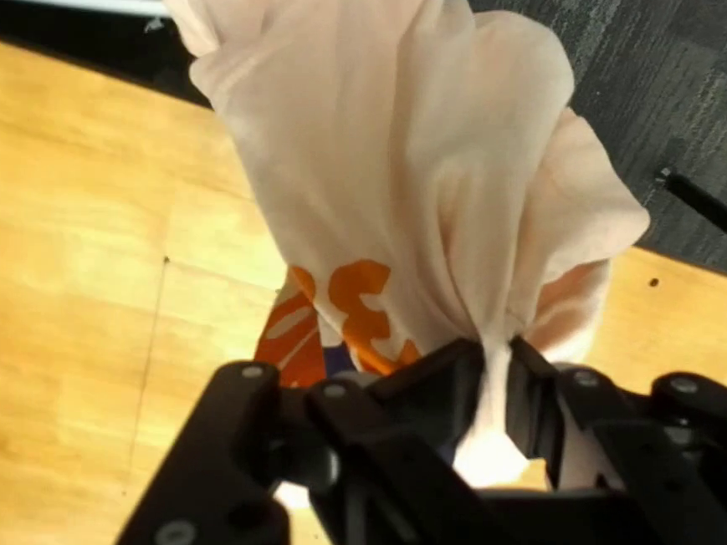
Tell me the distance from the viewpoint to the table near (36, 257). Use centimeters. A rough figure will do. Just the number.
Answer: 53
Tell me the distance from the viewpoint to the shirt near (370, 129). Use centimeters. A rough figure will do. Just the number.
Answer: 17
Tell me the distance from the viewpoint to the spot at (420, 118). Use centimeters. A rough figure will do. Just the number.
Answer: 17
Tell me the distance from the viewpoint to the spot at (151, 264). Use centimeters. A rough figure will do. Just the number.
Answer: 53
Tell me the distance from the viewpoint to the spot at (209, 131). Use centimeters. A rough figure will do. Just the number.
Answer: 47
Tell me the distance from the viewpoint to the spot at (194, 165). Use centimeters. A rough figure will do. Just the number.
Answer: 48
